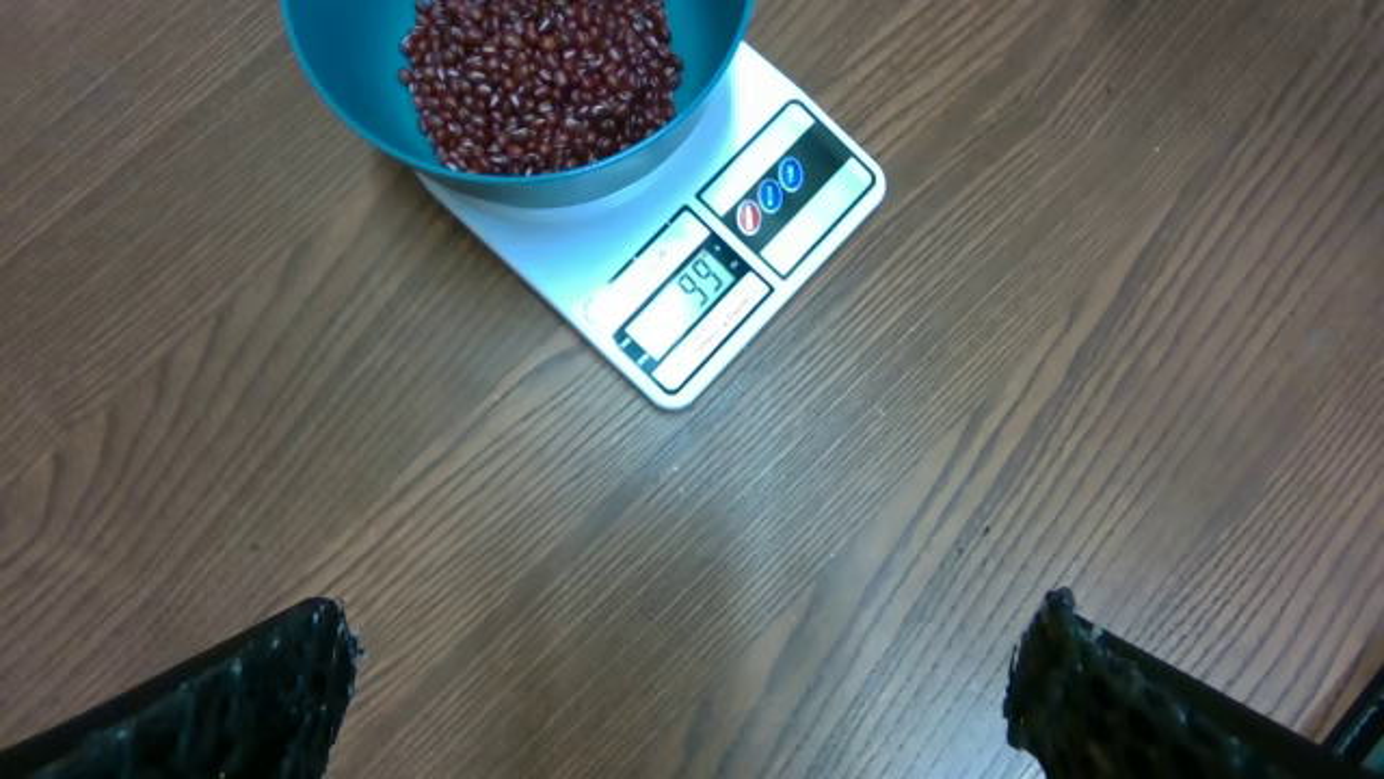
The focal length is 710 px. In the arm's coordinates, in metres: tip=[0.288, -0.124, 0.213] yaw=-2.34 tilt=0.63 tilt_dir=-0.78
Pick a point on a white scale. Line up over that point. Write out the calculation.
White scale: pixel (671, 262)
Going straight down, the gripper lands at: (688, 555)
Offset right in the image ≈ -0.009 m
Offset up in the image ≈ 0.128 m
Image right, in the arm's axes = (cos(yaw), sin(yaw)) = (cos(-2.34), sin(-2.34)) = (-0.696, -0.718)
Image up, in the arm's axes = (-sin(yaw), cos(yaw)) = (0.718, -0.696)
Move = offset right · image right + offset up · image up = -0.009 · (-0.696, -0.718) + 0.128 · (0.718, -0.696) = (0.098, -0.083) m
Target = tip + move = (0.288, -0.124) + (0.098, -0.083) = (0.386, -0.207) m
Distance to move = √(0.098² + (-0.083)²) = 0.128 m
Lined up before moving (within 0.02 m)? 0.128 ≥ 0.02, so no
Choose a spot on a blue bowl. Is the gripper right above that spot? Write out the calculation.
Blue bowl: pixel (349, 33)
Going straight down, the gripper lands at: (688, 555)
Offset right in the image ≈ -0.133 m
Offset up in the image ≈ 0.199 m
Image right, in the arm's axes = (cos(yaw), sin(yaw)) = (cos(-2.34), sin(-2.34)) = (-0.696, -0.718)
Image up, in the arm's axes = (-sin(yaw), cos(yaw)) = (0.718, -0.696)
Move = offset right · image right + offset up · image up = -0.133 · (-0.696, -0.718) + 0.199 · (0.718, -0.696) = (0.235, -0.043) m
Target = tip + move = (0.288, -0.124) + (0.235, -0.043) = (0.523, -0.167) m
Distance to move = √(0.235² + (-0.043)²) = 0.239 m
Lined up (within 0.02 m)? 0.239 ≥ 0.02, so no
